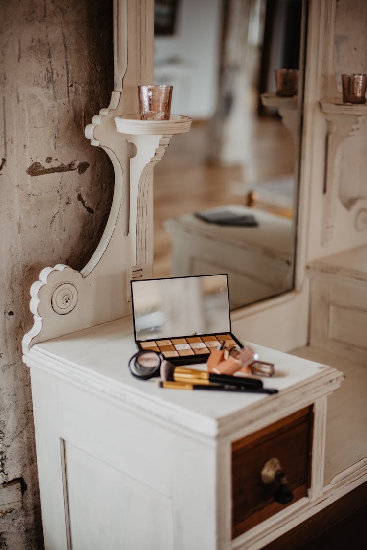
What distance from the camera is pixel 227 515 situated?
1.21 meters

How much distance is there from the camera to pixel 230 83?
7.04m

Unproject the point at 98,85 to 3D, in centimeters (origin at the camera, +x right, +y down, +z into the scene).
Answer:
(-20, -45, 155)

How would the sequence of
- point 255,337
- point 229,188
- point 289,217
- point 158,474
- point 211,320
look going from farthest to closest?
point 229,188
point 289,217
point 255,337
point 211,320
point 158,474

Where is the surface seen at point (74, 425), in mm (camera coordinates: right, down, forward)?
(-241, 333, 1435)

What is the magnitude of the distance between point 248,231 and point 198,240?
233mm

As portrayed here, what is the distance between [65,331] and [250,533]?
24.0 inches

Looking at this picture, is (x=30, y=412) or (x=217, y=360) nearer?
(x=217, y=360)

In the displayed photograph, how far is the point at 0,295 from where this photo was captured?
1483 mm

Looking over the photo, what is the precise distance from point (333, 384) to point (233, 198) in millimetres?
3972

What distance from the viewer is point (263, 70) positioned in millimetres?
3746

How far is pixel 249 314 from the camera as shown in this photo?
2.02 m

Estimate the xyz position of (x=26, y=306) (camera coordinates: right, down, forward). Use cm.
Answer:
(-37, 7, 154)

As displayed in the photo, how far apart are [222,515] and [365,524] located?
22.3 inches

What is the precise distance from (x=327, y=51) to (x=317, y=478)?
133 cm

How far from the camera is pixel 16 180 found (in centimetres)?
145

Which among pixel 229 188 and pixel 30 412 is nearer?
pixel 30 412

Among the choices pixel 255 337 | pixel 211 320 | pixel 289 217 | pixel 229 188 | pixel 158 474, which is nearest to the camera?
pixel 158 474

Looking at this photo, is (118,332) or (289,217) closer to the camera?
(118,332)

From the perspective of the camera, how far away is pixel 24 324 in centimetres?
154

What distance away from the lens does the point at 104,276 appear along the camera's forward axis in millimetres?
1589

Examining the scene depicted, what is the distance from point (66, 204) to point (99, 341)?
34cm

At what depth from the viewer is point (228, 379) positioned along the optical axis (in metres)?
1.27
